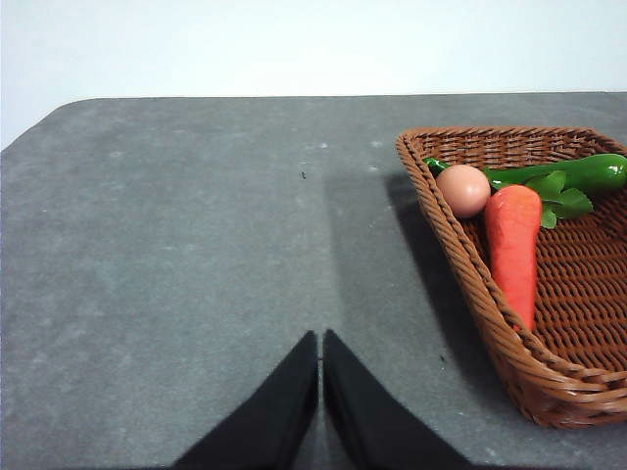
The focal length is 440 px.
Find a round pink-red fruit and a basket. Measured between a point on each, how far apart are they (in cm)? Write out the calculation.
Round pink-red fruit: at (462, 189), depth ≈ 35.3 cm
Basket: at (460, 254), depth ≈ 25.4 cm
Gap across the image ≈ 5.7 cm
Depth gap = 35.3 − 25.4 = 9.9 cm
Total distance = √(gap across the image² + depth gap²) = √(5.7² + 9.9²) = 11.4 cm
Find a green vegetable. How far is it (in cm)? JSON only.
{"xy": [577, 175], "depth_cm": 36.4}
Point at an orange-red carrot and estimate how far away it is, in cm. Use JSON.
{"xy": [513, 250], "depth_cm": 29.2}
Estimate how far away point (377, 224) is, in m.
0.396
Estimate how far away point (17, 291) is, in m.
0.315
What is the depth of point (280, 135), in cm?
57.0
